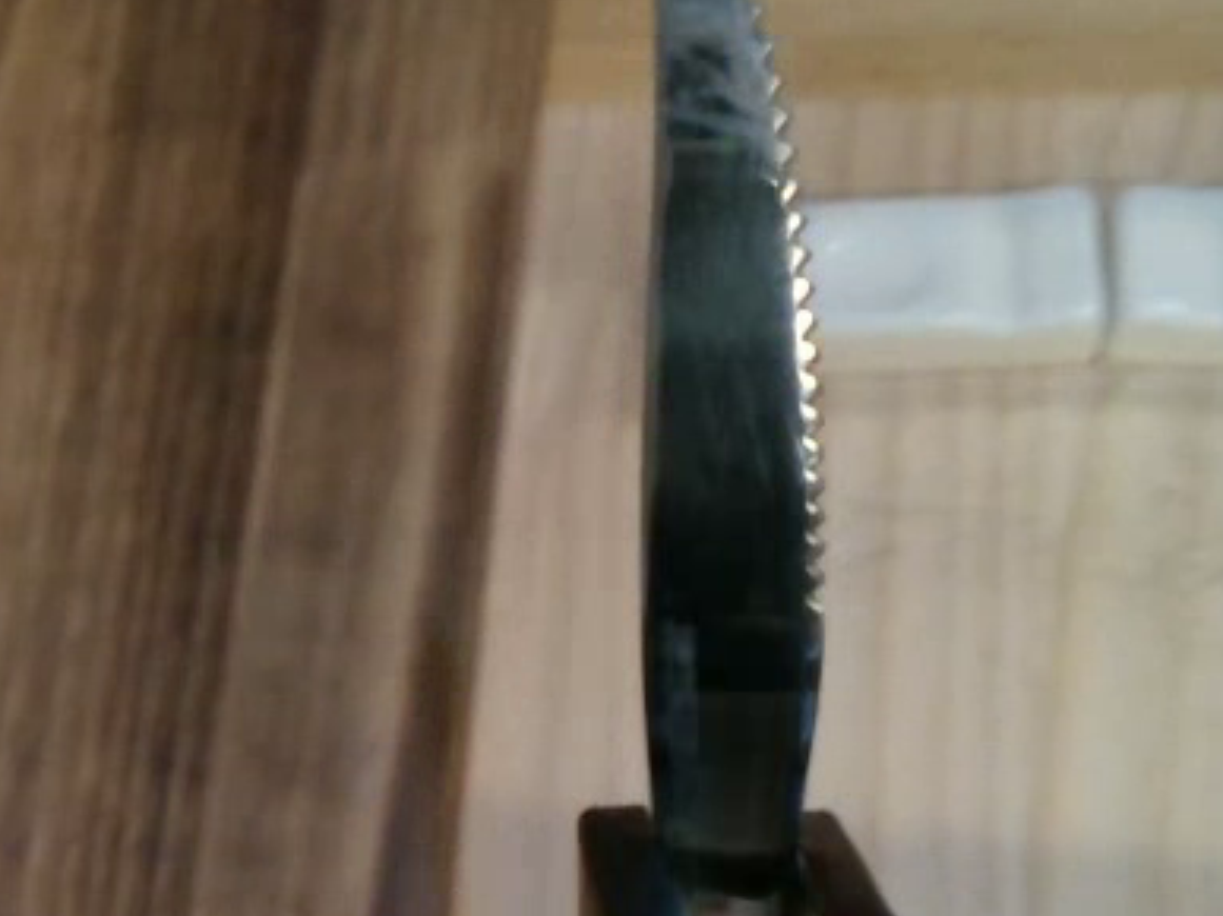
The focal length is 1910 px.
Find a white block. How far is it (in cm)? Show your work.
Pixel: (927, 282)
Edge pixels: (952, 197), (962, 367)
Apparent span = sqrt((962 - 952)^2 + (367 - 197)^2) = 170 px
Actual span: about 4.4 cm
Depth = focal length * actual span / apparent span = 1910 * 4.4 / 170 = 49.4 cm
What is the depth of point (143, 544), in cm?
40.1
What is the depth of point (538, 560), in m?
0.499
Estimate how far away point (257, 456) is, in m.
0.402
